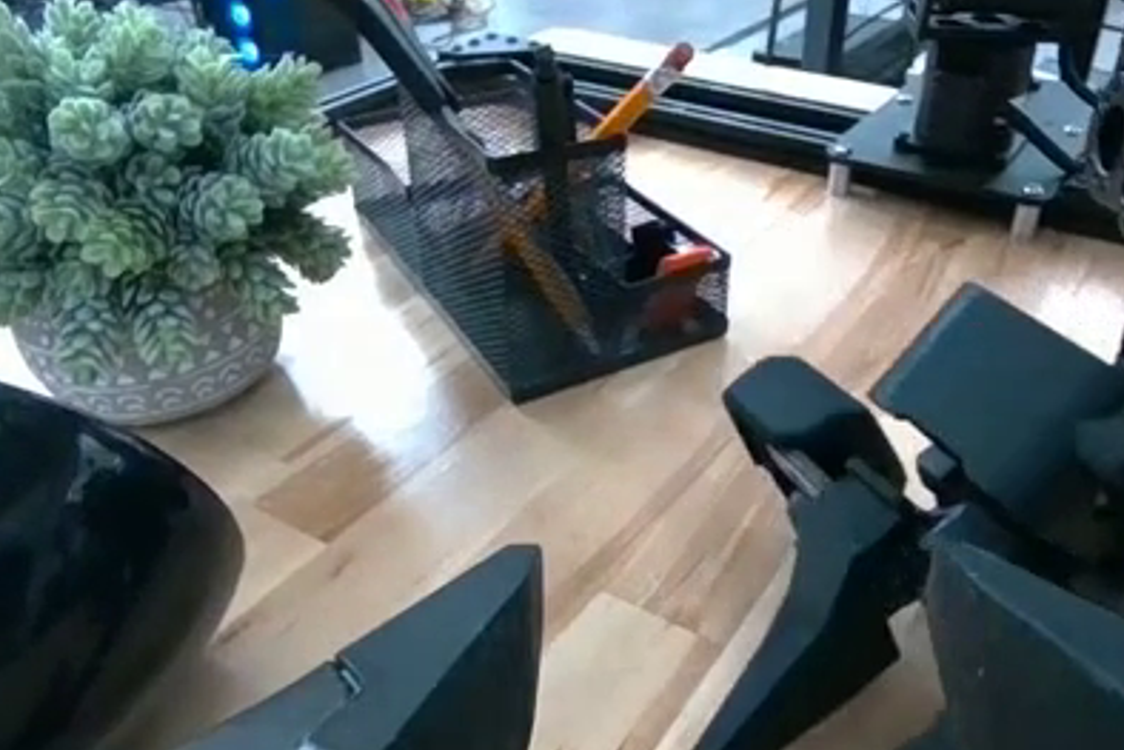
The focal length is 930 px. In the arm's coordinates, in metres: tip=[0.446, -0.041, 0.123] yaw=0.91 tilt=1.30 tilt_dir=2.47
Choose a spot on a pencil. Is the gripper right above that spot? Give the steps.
Pencil: pixel (640, 89)
Where the gripper would land: below the picture
Offset right in the picture ≈ -0.020 m
Offset up in the picture ≈ 0.236 m
Picture right, in the arm's axes = (cos(yaw), sin(yaw)) = (cos(0.91), sin(0.91)) = (0.614, 0.790)
Picture up, in the arm's axes = (-sin(yaw), cos(yaw)) = (-0.790, 0.614)
Move = offset right × picture right + offset up × picture up = -0.020 × (0.614, 0.790) + 0.236 × (-0.790, 0.614) = (-0.199, 0.129) m
Goal = tip + move = (0.446, -0.041) + (-0.199, 0.129) = (0.247, 0.088) m
Distance to move = √((-0.199)² + 0.129²) = 0.237 m
Lined up (within 0.02 m)? 0.237 ≥ 0.02, so no
